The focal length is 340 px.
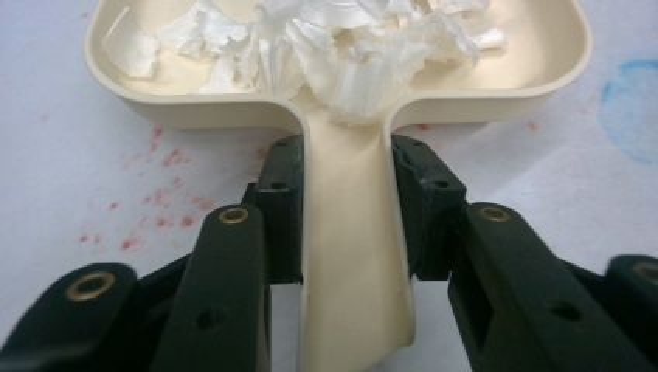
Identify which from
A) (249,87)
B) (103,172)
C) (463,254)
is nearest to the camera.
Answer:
(463,254)

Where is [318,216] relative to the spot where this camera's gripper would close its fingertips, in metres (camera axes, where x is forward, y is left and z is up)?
(-0.009, 0.008, -0.013)

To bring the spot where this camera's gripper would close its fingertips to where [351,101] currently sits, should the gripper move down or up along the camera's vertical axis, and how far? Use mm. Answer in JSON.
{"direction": "up", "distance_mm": 23}

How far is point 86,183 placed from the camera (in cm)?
13.5

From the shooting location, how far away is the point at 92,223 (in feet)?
0.430

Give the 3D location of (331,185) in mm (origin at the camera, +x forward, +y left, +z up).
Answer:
(103, -1, 0)

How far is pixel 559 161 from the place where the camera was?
0.447ft

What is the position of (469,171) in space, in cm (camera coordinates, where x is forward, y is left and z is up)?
(13.6, -5.6, 0.6)

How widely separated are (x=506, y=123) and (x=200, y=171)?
0.419 feet

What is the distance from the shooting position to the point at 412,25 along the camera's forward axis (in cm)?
12.5

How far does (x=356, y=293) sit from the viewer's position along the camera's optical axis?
0.088 m

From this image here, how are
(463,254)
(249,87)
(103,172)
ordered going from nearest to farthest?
(463,254) → (249,87) → (103,172)

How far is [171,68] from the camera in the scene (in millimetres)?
120

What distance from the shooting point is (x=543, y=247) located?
63mm

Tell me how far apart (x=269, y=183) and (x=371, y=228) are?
36 mm

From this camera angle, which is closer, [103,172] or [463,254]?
[463,254]

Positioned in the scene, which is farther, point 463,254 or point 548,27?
point 548,27

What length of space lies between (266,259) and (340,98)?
0.204 feet

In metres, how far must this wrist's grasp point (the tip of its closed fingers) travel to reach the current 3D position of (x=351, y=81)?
0.030

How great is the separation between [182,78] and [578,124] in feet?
0.519

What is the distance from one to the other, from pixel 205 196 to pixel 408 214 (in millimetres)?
85

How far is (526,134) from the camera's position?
0.139m

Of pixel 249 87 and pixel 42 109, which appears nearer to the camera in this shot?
pixel 249 87

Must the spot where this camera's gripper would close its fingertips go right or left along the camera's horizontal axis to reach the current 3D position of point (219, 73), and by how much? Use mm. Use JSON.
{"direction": "left", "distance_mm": 42}

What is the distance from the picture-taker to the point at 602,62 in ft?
0.481

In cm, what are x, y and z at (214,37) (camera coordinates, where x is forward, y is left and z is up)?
(12.0, 4.1, 5.3)

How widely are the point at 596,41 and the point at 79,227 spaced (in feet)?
0.763
